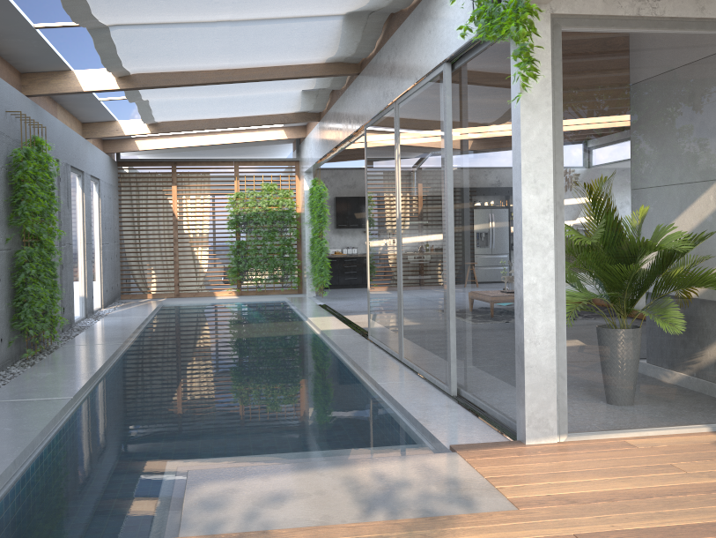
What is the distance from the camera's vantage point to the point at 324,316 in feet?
42.7

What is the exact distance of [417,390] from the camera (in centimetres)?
675

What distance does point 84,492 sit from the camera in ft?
14.4

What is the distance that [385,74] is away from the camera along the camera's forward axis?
8544 millimetres

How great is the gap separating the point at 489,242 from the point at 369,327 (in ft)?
14.6

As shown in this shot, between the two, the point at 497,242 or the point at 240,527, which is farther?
the point at 497,242

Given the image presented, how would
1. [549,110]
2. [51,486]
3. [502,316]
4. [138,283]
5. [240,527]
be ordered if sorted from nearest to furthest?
[240,527] < [51,486] < [549,110] < [502,316] < [138,283]

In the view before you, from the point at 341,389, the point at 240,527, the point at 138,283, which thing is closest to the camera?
the point at 240,527

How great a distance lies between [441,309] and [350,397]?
110 cm

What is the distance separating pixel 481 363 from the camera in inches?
234

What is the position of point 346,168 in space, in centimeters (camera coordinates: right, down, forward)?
(-29, -259, 1996)

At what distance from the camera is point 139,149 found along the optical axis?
16.1m

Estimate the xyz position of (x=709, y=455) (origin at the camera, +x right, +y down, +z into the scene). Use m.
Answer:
(2.03, 1.07, 4.56)

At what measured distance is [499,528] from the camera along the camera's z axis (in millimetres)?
3503

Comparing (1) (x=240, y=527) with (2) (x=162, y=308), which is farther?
(2) (x=162, y=308)

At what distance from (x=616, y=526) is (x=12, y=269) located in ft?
23.4

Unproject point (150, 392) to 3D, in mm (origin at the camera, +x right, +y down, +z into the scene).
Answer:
(-1909, 1127, 7189)

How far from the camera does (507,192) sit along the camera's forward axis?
528 cm

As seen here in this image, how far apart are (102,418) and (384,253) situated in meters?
3.86

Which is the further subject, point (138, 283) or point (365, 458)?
point (138, 283)

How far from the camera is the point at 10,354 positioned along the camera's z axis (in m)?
8.36

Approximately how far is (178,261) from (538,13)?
14167 millimetres

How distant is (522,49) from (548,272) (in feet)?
4.47
